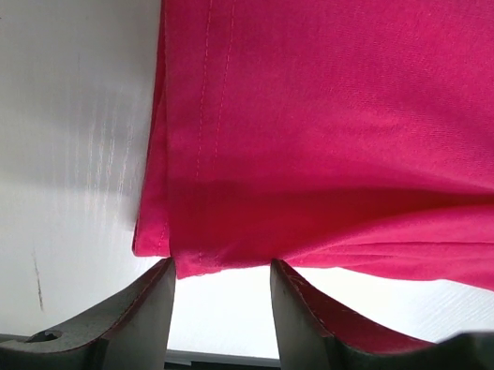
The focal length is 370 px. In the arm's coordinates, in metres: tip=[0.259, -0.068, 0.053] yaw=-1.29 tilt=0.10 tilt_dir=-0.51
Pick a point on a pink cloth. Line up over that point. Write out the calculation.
Pink cloth: pixel (334, 128)
Where the gripper would land: (219, 237)
Error right in the image ~ 0.044 m
Error up in the image ~ 0.047 m
Image right, in the arm's axes = (cos(yaw), sin(yaw)) = (cos(-1.29), sin(-1.29)) = (0.277, -0.961)
Image up, in the arm's axes = (-sin(yaw), cos(yaw)) = (0.961, 0.277)
Move = error right * image right + error up * image up = 0.044 * (0.277, -0.961) + 0.047 * (0.961, 0.277) = (0.057, -0.029) m
New position = tip + move = (0.259, -0.068) + (0.057, -0.029) = (0.316, -0.097) m
Distance to move = sqrt(0.057**2 + (-0.029)**2) = 0.064 m
Lined up already (within 0.02 m)? 0.064 >= 0.02, so no
